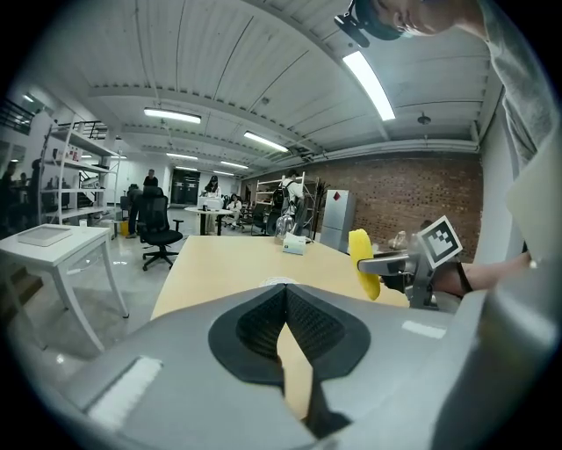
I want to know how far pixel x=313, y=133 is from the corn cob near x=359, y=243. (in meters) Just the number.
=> 3.45
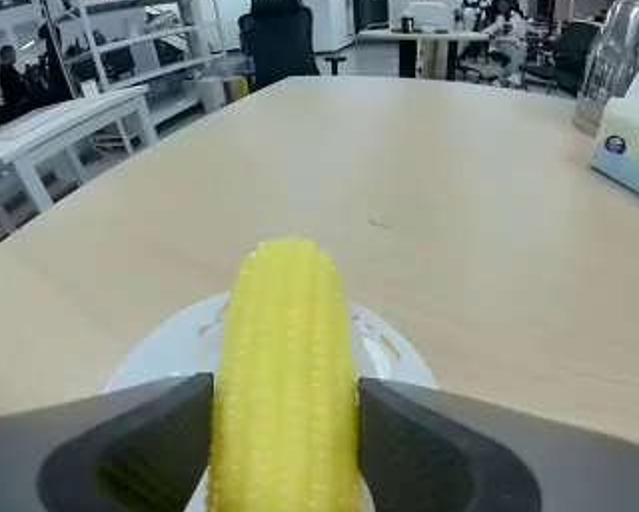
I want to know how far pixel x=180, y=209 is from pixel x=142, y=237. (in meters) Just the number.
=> 0.05
